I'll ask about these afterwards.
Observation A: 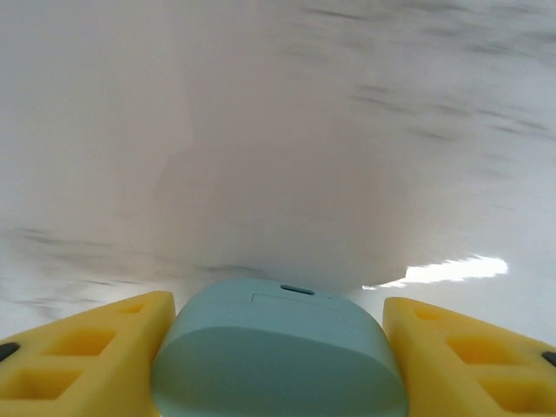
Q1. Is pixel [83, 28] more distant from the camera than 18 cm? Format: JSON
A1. {"estimate": false}

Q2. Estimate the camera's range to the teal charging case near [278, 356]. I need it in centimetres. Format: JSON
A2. {"estimate_cm": 6.4}

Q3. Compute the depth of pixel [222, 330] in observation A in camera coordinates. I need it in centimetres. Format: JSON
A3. {"estimate_cm": 6.5}

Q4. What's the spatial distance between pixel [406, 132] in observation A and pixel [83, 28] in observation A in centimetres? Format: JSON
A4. {"estimate_cm": 7.9}

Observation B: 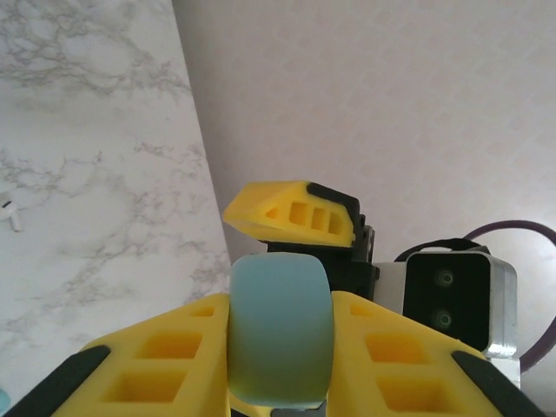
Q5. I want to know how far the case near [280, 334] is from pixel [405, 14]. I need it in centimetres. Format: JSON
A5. {"estimate_cm": 67.3}

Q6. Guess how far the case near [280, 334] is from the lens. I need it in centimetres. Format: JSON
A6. {"estimate_cm": 7.8}

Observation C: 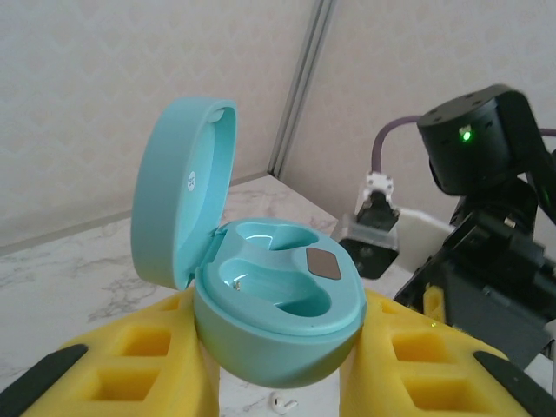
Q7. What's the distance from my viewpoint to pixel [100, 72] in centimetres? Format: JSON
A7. {"estimate_cm": 47.8}

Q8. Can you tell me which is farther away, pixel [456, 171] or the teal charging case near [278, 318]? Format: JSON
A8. {"estimate": "pixel [456, 171]"}

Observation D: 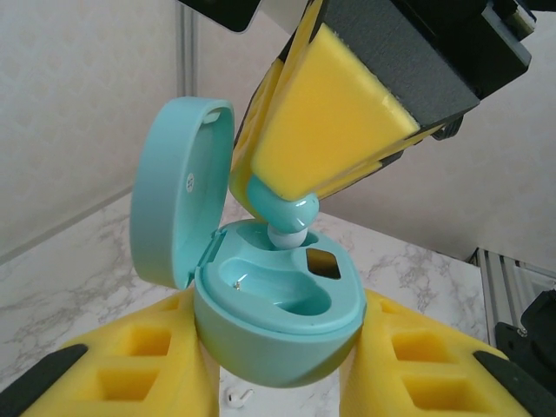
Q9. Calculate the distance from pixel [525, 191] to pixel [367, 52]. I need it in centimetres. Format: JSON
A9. {"estimate_cm": 69.9}

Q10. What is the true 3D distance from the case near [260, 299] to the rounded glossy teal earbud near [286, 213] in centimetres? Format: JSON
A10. {"estimate_cm": 2.8}

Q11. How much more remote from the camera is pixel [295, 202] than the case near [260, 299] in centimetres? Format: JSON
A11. {"estimate_cm": 2.2}

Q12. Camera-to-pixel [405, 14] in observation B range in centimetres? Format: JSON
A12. {"estimate_cm": 59.2}

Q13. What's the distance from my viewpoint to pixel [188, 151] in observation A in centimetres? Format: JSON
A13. {"estimate_cm": 8.6}

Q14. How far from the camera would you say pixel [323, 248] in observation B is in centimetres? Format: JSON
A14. {"estimate_cm": 19.4}

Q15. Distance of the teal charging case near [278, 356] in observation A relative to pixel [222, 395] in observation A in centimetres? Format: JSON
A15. {"estimate_cm": 1.4}

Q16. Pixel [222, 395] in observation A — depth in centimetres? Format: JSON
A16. {"estimate_cm": 6.6}

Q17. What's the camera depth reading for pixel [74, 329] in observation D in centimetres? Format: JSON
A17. {"estimate_cm": 43.3}

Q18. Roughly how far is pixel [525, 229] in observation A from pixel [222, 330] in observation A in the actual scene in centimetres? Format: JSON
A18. {"estimate_cm": 8.5}

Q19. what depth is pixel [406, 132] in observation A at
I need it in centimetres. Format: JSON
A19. {"estimate_cm": 8.3}

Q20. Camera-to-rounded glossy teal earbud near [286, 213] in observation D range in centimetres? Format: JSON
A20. {"estimate_cm": 8.8}

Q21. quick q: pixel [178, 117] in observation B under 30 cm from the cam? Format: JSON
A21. {"estimate": false}

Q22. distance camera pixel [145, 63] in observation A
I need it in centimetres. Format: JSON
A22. {"estimate_cm": 7.8}

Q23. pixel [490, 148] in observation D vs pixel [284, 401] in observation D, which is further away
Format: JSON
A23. {"estimate": "pixel [490, 148] in observation D"}

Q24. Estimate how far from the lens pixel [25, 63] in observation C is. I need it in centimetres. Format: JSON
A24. {"estimate_cm": 40.7}

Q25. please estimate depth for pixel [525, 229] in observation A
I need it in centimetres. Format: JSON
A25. {"estimate_cm": 9.2}

